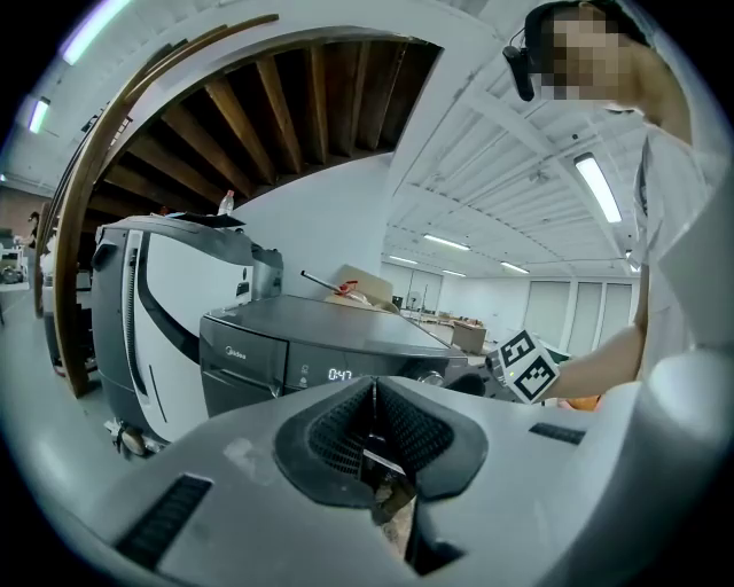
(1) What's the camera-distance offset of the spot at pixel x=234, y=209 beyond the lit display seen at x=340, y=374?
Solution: 107.0 cm
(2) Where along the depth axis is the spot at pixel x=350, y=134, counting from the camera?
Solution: 117.1 cm
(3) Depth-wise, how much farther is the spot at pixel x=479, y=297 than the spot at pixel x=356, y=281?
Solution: 402.2 cm
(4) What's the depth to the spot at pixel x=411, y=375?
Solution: 31.1 cm
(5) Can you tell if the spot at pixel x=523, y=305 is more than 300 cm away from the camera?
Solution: yes
